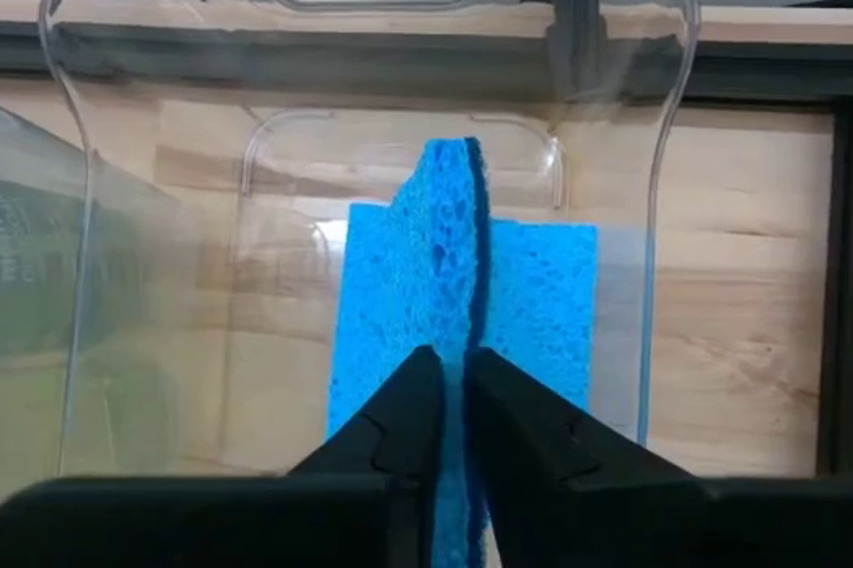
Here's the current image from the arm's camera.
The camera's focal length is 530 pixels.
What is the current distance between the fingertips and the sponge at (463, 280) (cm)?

about 1.9 centimetres

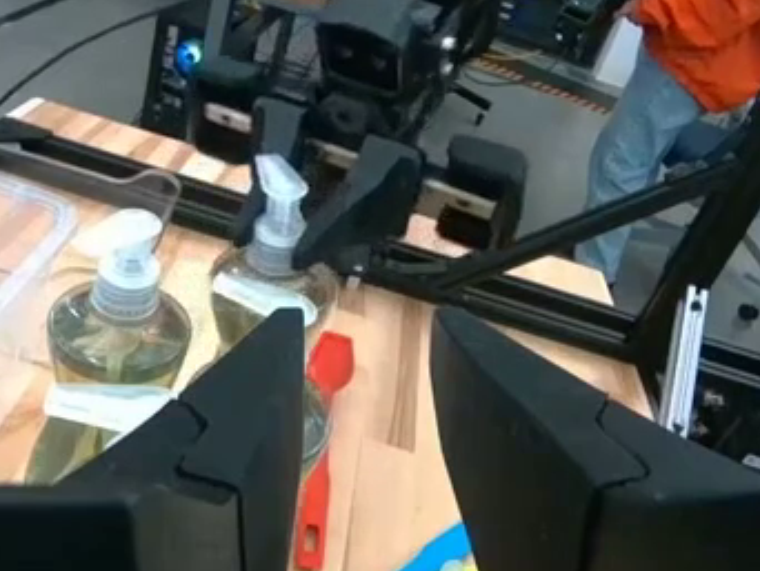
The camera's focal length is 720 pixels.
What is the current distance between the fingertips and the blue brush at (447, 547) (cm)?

about 44.1 centimetres

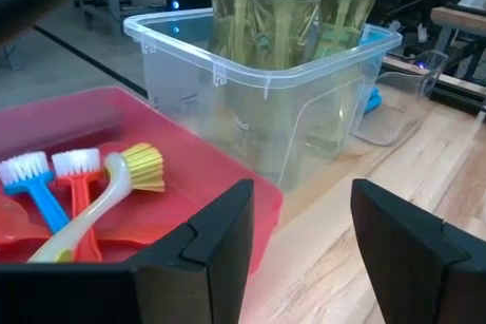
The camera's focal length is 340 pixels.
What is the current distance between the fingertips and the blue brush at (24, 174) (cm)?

about 28.9 centimetres

